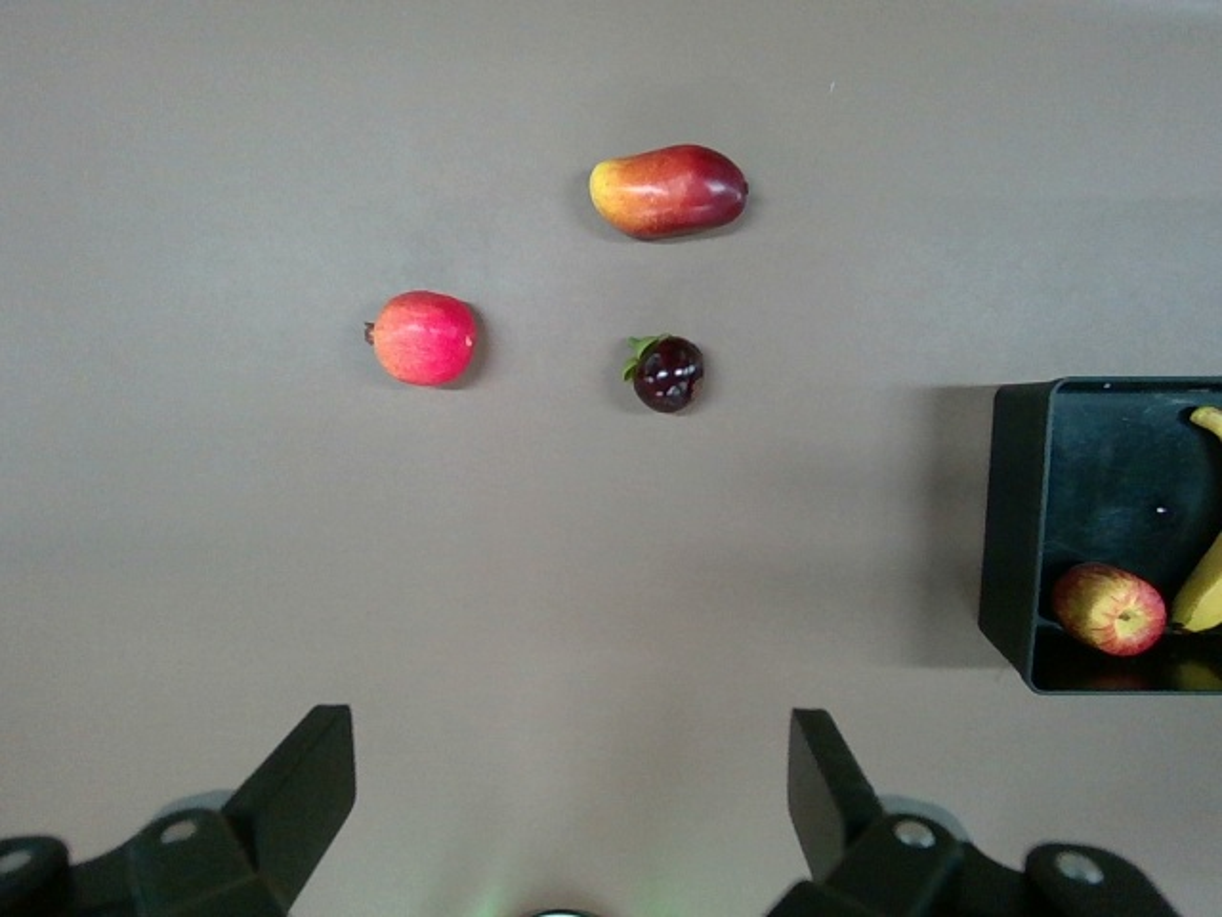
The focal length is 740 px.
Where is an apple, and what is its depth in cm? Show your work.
Location: (1110, 610)
Edge pixels: (1092, 645), (1125, 571)
Size in pixels = sqrt((1125 - 1092)^2 + (645 - 571)^2) = 81 px
Physical size: about 6.5 cm
Distance from the camera = focal length * physical size / size in pixels = 740 * 6.5 / 81 = 59.4 cm
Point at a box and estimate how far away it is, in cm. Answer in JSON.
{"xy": [1104, 476], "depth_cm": 63.7}
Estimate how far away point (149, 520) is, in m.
0.66
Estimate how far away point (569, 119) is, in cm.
60.4
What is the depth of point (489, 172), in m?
0.61
